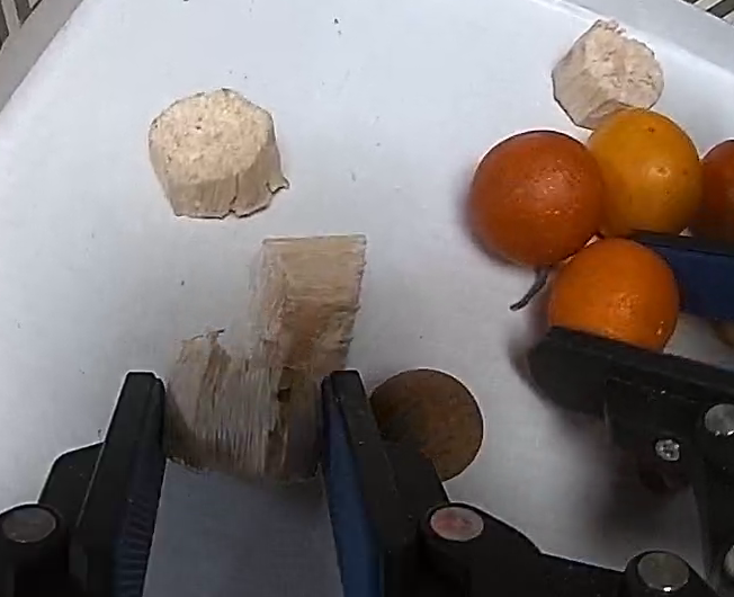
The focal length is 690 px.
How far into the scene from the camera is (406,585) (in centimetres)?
7.9

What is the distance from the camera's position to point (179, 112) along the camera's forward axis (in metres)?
0.15

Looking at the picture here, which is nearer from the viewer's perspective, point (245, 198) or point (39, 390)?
point (39, 390)

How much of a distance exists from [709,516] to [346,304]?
0.241ft

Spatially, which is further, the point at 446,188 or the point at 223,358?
the point at 446,188

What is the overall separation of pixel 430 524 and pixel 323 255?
0.06 meters

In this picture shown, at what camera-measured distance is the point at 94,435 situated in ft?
0.42

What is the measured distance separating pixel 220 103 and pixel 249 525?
9.0 centimetres

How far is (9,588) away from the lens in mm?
65

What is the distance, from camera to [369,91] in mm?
180

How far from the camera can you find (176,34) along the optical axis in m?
0.18

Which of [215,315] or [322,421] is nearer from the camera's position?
[322,421]

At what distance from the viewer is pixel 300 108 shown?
17.3 cm

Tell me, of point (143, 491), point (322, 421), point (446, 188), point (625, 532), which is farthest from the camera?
point (446, 188)

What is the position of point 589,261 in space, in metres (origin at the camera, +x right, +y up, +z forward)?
(0.047, 0.007, 0.141)

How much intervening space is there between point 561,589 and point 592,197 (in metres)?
0.09

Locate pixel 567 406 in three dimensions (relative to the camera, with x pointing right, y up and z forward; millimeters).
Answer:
(43, -23, 143)

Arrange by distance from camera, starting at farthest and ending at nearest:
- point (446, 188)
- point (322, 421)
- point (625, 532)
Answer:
point (446, 188)
point (625, 532)
point (322, 421)

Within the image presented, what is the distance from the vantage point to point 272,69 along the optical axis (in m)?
0.18

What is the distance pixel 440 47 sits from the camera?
0.19 meters

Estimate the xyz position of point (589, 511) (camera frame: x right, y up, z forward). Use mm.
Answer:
(49, -46, 141)

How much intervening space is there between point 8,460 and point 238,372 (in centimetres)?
5.5

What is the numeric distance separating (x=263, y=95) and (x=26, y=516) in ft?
0.41
